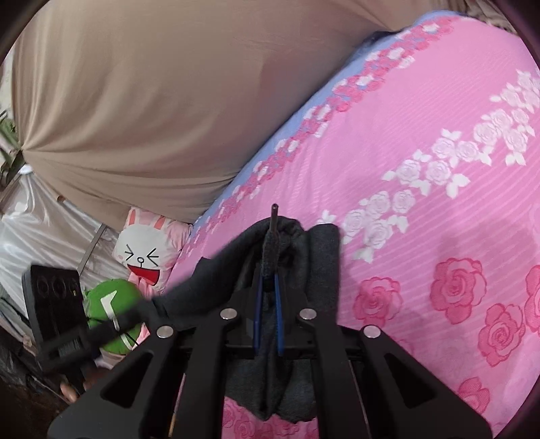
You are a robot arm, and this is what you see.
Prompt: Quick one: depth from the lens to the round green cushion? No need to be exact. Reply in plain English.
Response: The camera sees the round green cushion at a depth of 71 centimeters.

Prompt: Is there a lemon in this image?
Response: nope

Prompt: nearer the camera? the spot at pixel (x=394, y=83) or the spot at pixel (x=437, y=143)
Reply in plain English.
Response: Between the spot at pixel (x=394, y=83) and the spot at pixel (x=437, y=143), the one more in the foreground is the spot at pixel (x=437, y=143).

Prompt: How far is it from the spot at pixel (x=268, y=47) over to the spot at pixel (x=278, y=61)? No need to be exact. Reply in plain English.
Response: The segment joining the spot at pixel (x=268, y=47) and the spot at pixel (x=278, y=61) has a length of 4 centimeters.

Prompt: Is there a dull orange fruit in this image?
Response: nope

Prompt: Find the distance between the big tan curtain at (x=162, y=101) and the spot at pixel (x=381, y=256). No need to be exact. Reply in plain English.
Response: As the crow flies, the big tan curtain at (x=162, y=101) to the spot at pixel (x=381, y=256) is 53 centimeters.

